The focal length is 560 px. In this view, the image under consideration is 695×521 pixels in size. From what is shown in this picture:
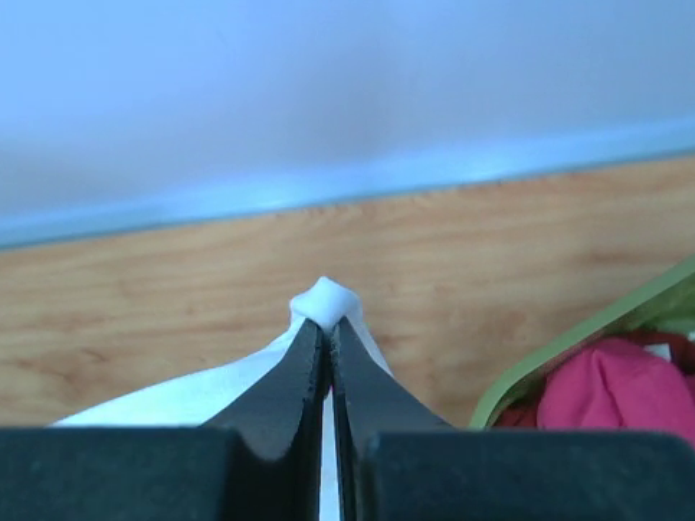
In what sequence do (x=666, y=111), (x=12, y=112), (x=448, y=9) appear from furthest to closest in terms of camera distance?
(x=666, y=111)
(x=12, y=112)
(x=448, y=9)

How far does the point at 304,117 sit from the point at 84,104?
18.3 centimetres

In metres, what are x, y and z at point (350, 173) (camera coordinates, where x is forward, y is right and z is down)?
(0.582, 0.003, -0.091)

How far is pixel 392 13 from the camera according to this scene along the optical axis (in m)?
0.38

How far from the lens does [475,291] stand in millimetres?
517

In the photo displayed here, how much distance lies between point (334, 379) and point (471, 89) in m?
0.41

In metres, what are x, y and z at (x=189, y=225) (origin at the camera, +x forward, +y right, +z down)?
(0.598, -0.171, -0.038)

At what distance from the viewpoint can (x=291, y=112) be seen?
0.48 meters

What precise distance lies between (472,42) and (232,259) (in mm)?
311

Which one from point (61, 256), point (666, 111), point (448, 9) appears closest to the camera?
point (448, 9)

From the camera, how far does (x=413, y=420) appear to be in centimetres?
7.9

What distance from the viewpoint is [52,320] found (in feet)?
1.94

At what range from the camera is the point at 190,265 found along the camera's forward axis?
581mm

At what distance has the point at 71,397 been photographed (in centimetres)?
55.6

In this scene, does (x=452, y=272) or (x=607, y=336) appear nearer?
(x=607, y=336)

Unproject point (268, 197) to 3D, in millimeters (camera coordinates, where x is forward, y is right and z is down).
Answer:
(595, -85, -67)

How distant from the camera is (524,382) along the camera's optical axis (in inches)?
14.04

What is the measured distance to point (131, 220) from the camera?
0.62 metres

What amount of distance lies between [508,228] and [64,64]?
40.2cm

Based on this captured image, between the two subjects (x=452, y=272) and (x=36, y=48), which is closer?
(x=36, y=48)

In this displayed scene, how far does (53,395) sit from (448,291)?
0.41 metres

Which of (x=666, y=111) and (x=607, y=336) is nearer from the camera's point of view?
(x=607, y=336)

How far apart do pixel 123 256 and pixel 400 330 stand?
1.023 ft
